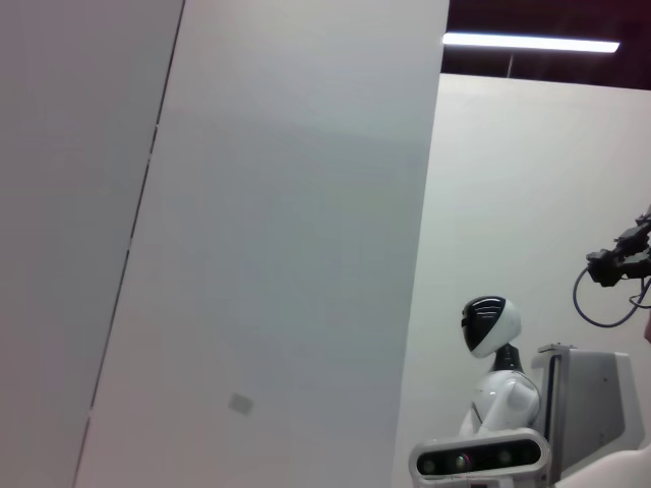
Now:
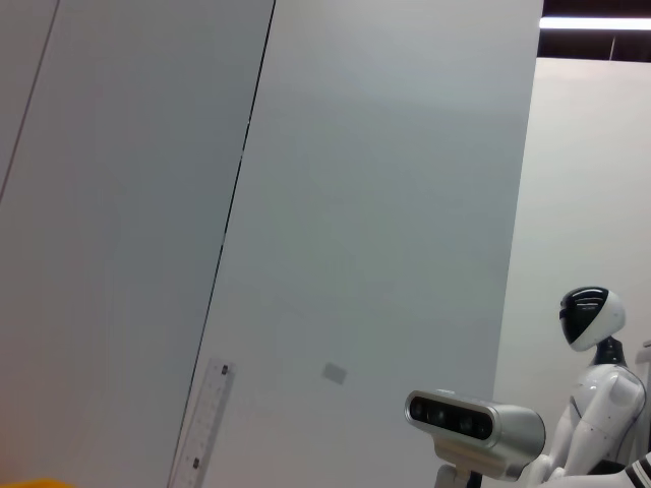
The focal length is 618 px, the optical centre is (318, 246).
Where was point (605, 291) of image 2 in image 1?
[503, 300]
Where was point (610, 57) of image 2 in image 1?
[508, 74]
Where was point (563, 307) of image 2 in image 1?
[464, 316]
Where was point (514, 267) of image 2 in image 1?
[420, 276]
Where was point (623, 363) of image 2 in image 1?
[519, 369]
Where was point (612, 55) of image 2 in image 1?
[510, 72]
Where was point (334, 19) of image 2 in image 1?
[240, 41]
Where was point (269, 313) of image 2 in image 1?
[172, 343]
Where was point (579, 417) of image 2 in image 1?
[480, 422]
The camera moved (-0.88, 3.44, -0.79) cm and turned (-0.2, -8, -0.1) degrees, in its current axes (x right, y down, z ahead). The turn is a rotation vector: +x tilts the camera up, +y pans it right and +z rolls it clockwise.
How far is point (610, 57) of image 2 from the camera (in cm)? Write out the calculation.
Match in image 1: (508, 74)
Lens distortion: small
Corrected for the turn = (508, 74) rotated by (0.2, 8, 0.1) degrees = (608, 62)
Parallax in y = 62 − 57 = 5 px, too small to triangulate
Depth ≈ 376.6 cm
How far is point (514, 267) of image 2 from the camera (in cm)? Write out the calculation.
Match in image 1: (420, 276)
Lens distortion: small
Corrected for the turn = (420, 276) rotated by (0.2, 8, 0.1) degrees = (511, 275)
Parallax in y = 275 − 267 = 8 px, too small to triangulate
Depth ≈ 274.8 cm
